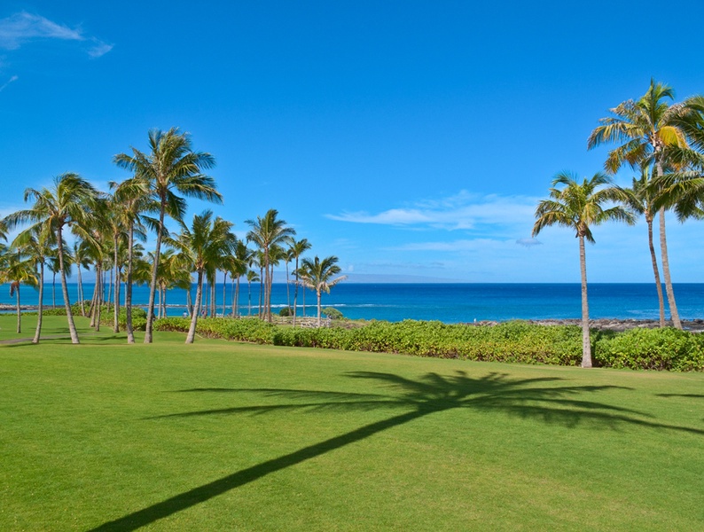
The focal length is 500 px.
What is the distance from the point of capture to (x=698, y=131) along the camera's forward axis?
1468 cm

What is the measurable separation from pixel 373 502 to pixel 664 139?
1477 centimetres

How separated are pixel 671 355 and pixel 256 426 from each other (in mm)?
15709

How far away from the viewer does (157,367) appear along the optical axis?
575 inches

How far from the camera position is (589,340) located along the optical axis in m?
19.2

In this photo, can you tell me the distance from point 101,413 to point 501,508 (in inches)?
271

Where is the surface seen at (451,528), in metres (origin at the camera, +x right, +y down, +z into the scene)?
(0.98, 2.58, 4.95)

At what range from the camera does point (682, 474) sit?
6.61 metres

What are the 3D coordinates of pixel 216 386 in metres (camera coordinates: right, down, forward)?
(-3.20, 2.84, 11.93)

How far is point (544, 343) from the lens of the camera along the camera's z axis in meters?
20.8

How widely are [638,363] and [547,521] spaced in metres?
15.6

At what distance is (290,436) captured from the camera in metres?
7.88

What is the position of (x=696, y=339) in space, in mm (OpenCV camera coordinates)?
(12003, 2549, 17562)

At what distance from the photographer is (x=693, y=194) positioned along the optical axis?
15.2 meters

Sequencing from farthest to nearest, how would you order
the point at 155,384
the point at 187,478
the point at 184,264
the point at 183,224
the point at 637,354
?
1. the point at 184,264
2. the point at 183,224
3. the point at 637,354
4. the point at 155,384
5. the point at 187,478

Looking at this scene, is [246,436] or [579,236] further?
[579,236]

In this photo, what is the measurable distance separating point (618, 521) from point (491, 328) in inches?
721

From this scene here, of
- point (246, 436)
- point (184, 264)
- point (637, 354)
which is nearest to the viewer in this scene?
point (246, 436)

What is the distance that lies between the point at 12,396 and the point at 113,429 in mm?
3541

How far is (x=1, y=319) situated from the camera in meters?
48.4

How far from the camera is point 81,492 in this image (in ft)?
18.1

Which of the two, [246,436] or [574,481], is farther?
[246,436]
